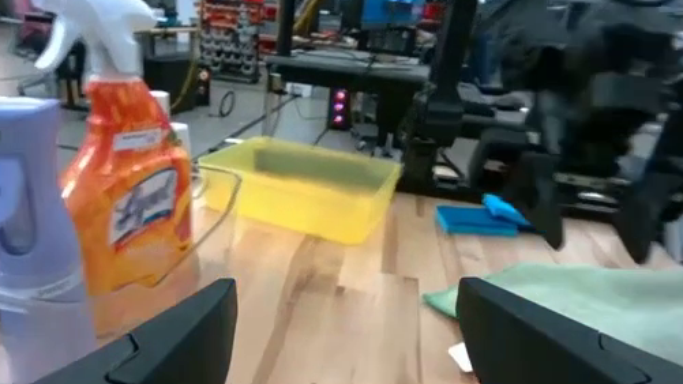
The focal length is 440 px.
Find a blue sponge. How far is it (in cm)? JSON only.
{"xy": [460, 219], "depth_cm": 64.1}
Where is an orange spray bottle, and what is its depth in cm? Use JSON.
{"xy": [126, 181], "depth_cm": 33.4}
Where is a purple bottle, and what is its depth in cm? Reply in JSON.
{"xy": [8, 125], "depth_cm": 22.9}
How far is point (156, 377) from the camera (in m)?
0.06
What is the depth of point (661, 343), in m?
0.41
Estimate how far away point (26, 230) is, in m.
0.26
